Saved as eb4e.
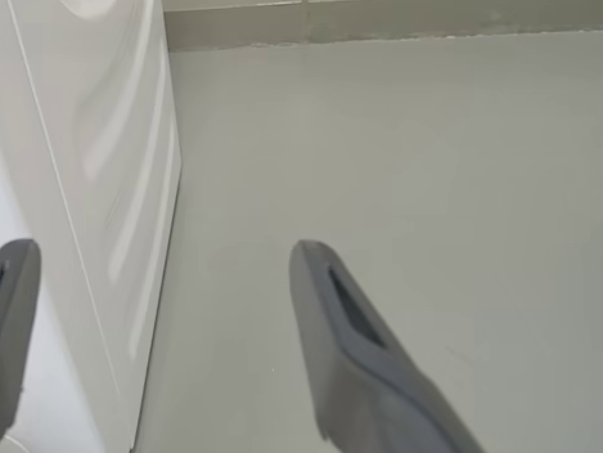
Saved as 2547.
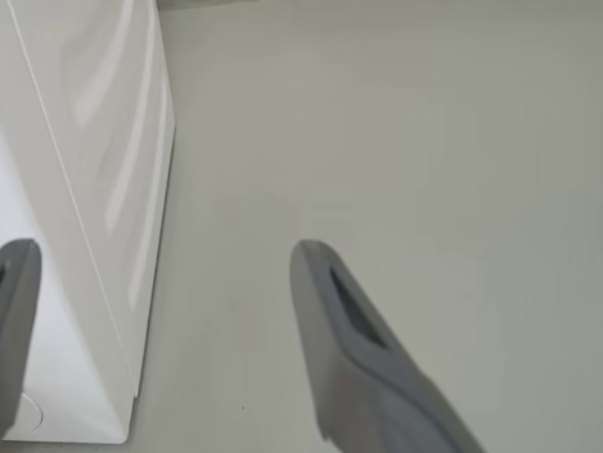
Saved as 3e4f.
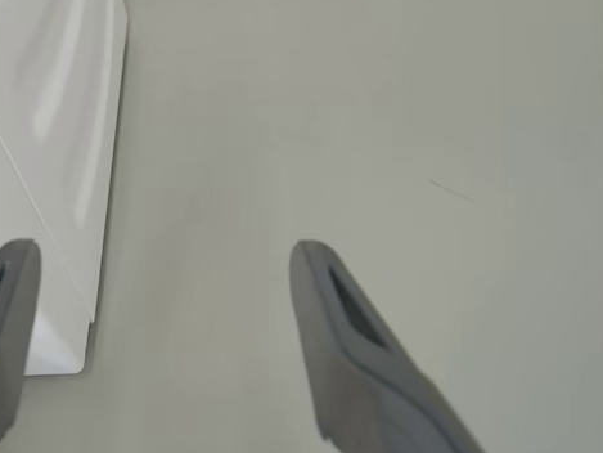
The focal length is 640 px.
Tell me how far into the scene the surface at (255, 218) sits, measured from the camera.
about 525 mm
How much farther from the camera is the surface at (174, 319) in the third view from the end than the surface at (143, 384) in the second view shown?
82 mm
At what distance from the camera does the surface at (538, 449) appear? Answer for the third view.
about 430 mm
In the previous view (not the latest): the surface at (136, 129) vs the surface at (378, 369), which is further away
the surface at (136, 129)
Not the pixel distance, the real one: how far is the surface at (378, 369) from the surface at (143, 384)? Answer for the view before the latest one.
about 493 mm
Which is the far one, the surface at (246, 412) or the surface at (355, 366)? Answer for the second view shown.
the surface at (246, 412)
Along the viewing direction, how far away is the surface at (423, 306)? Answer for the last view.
about 482 mm
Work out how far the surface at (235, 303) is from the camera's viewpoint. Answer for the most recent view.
about 481 mm
